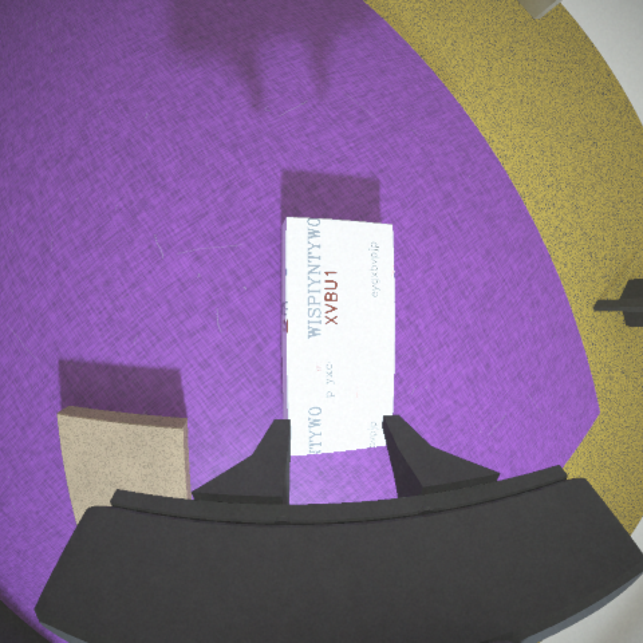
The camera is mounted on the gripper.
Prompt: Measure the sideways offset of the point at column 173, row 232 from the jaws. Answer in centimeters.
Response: left: 9.9 cm

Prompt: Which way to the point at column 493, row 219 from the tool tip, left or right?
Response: right

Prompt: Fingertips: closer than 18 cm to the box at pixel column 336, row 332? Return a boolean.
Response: true

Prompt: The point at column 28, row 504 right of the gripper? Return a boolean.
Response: false

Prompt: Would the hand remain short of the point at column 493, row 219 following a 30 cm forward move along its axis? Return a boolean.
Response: false

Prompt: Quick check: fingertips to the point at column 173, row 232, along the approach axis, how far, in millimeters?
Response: roughly 113 mm

